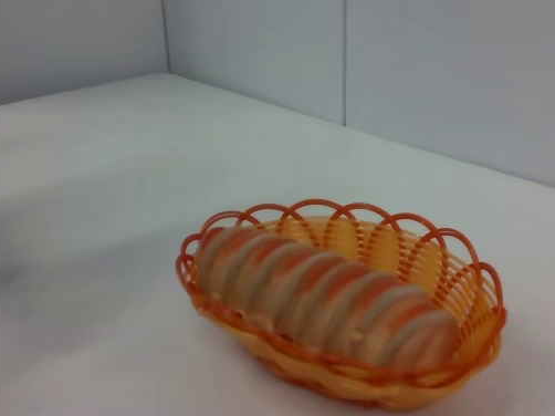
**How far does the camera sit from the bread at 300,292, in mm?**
330 millimetres

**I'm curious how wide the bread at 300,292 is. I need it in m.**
0.051 metres

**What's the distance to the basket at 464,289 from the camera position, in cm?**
35.5 centimetres

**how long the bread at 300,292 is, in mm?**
147 millimetres

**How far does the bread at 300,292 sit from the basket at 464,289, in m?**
0.092 metres

